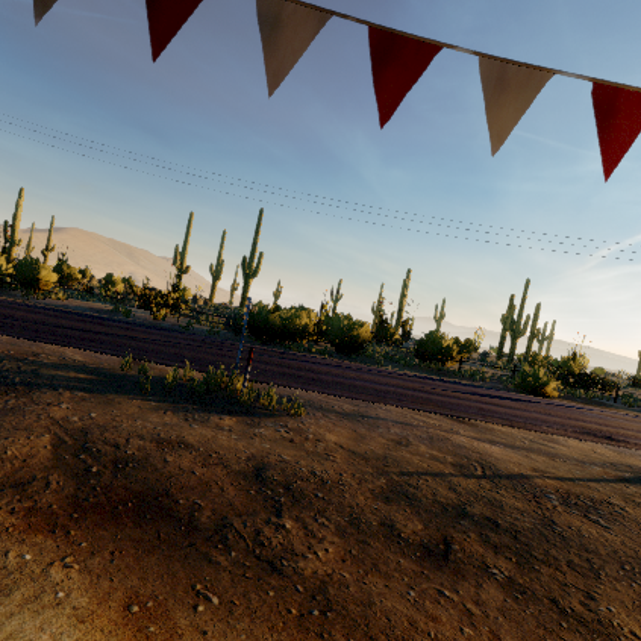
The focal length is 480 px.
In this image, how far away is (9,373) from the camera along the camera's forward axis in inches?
271

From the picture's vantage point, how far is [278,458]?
19.3 feet

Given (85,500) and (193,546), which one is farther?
(85,500)

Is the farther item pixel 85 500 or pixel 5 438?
pixel 5 438

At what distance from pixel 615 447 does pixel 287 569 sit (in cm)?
1060

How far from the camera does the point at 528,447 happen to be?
9.69m

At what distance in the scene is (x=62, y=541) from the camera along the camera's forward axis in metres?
3.17

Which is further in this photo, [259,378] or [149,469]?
[259,378]

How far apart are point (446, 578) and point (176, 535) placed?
2253 millimetres

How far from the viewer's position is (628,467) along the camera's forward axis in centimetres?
981

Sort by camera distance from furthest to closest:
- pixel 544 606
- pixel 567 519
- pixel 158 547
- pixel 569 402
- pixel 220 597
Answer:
pixel 569 402 → pixel 567 519 → pixel 544 606 → pixel 158 547 → pixel 220 597

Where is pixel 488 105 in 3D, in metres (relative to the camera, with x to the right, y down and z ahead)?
(0.71, -0.94, 2.25)

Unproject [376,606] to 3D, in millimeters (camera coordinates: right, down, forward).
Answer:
(371, 2030, 3474)

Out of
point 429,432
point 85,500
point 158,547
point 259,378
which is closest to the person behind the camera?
point 158,547

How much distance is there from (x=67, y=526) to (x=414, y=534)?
3.13 metres

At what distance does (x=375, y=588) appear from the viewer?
12.1ft

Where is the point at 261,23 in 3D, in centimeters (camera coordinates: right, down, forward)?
(-27, -126, 207)

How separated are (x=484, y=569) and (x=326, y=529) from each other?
141 cm

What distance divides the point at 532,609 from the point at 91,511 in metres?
3.57

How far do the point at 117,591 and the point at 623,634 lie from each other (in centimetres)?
380

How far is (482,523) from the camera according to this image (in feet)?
17.7

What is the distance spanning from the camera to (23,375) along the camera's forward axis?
697cm

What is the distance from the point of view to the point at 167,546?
3.49m
